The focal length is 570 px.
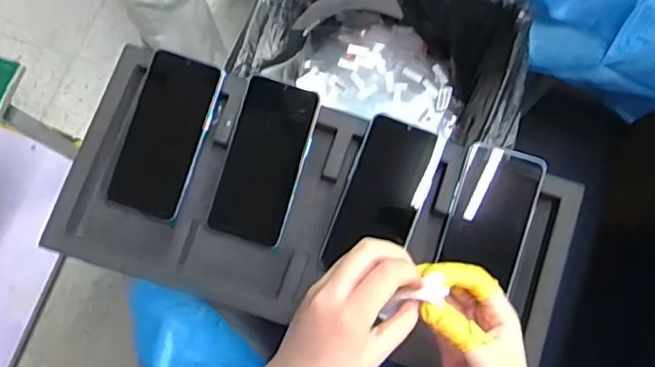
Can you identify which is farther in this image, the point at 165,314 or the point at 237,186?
the point at 165,314

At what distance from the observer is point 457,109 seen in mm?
821

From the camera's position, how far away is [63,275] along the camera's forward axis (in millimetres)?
1201

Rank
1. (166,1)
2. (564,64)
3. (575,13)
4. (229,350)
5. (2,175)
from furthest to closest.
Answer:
(2,175), (166,1), (564,64), (575,13), (229,350)

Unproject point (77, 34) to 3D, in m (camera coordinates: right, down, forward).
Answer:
(-0.565, -0.338, 1.309)

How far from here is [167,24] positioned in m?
1.049

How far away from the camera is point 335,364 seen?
359 millimetres

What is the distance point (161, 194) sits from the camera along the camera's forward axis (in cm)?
56.9

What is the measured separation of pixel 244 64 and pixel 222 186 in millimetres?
166

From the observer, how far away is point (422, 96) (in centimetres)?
83.4

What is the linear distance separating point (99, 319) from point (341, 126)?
848mm

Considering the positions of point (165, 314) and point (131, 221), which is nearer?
point (131, 221)

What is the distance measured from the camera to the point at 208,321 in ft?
2.100

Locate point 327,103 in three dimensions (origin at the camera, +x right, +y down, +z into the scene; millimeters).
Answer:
(0, -119, 840)

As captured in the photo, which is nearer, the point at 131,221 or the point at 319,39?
the point at 131,221

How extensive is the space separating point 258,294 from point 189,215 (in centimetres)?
10.6

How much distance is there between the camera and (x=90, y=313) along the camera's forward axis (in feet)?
3.903

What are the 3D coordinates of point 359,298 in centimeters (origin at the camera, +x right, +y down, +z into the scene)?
(2.0, 7.2, 35.1)

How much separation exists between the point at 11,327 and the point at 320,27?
2.669 feet

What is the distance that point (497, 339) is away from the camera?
0.390 metres

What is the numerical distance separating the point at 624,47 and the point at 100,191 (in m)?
0.649

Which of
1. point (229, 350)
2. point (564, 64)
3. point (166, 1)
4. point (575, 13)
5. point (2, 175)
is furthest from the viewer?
point (2, 175)

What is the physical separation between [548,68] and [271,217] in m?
0.475
